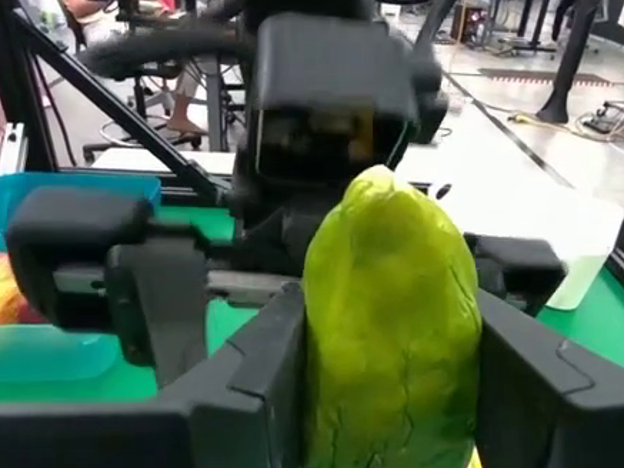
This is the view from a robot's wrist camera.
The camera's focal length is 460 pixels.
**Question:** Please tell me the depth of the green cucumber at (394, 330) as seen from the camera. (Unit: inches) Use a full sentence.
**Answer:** Looking through the camera, the green cucumber at (394, 330) is about 3.2 inches away.

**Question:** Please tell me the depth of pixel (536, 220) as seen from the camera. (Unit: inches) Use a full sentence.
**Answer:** Looking through the camera, pixel (536, 220) is about 23.0 inches away.

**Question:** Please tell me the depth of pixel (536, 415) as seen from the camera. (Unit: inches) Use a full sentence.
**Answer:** Looking through the camera, pixel (536, 415) is about 2.5 inches away.

